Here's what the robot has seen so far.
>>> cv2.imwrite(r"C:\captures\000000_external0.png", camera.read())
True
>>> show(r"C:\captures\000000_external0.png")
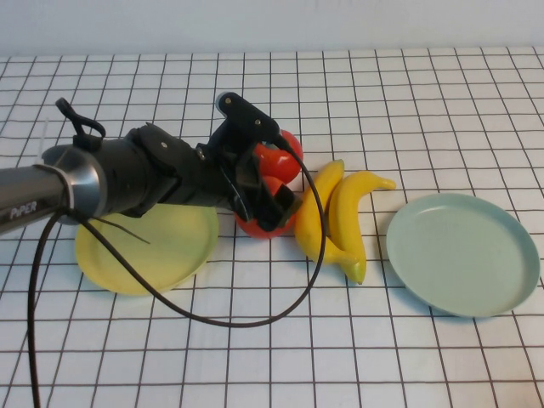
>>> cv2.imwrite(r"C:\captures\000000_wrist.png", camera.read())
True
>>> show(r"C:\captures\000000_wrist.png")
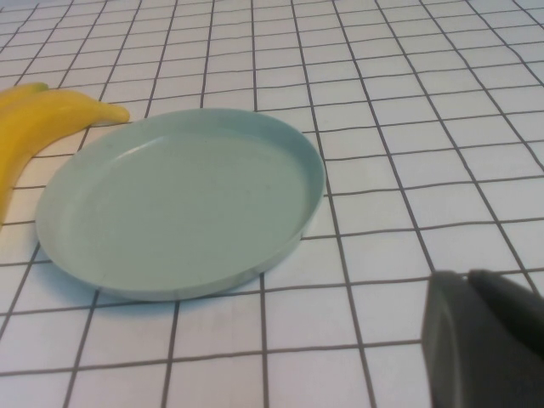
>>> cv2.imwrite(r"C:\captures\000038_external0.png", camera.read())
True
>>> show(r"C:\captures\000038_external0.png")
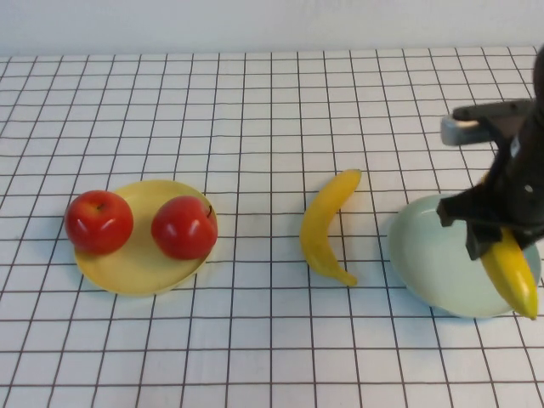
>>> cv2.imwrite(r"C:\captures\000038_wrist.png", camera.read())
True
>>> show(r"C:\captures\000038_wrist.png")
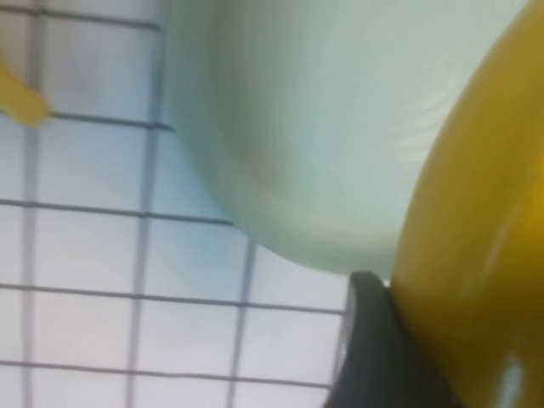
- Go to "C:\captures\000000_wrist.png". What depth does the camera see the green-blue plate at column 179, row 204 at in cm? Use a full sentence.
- The z-distance from the camera to the green-blue plate at column 179, row 204 is 35.8 centimeters.
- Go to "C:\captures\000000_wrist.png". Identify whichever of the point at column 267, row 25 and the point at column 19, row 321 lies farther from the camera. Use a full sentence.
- In terms of distance to the camera, between the point at column 267, row 25 and the point at column 19, row 321 the larger belongs to the point at column 267, row 25.
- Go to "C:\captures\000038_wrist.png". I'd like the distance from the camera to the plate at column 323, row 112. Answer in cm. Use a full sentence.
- The plate at column 323, row 112 is at a depth of 22.2 centimeters.
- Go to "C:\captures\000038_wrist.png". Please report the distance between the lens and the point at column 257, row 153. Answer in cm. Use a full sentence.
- From the lens, the point at column 257, row 153 is about 22.5 centimeters away.
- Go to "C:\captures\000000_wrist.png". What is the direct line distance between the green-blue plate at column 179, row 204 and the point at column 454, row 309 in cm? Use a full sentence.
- In the real scene, the green-blue plate at column 179, row 204 and the point at column 454, row 309 are separated by 28.1 centimeters, point to point.
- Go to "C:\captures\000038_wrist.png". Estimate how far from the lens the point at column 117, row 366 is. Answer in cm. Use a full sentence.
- Seen from the camera, the point at column 117, row 366 lies at a depth of 25.5 centimeters.
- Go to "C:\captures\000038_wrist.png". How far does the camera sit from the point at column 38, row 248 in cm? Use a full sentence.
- The photo places the point at column 38, row 248 at a depth of 23.6 centimeters.
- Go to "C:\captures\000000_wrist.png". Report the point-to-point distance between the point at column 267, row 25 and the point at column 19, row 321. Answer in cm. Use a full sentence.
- The straight-line distance between the point at column 267, row 25 and the point at column 19, row 321 is 41.0 centimeters.
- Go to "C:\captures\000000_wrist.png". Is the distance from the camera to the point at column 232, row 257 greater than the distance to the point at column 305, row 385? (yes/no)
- Yes
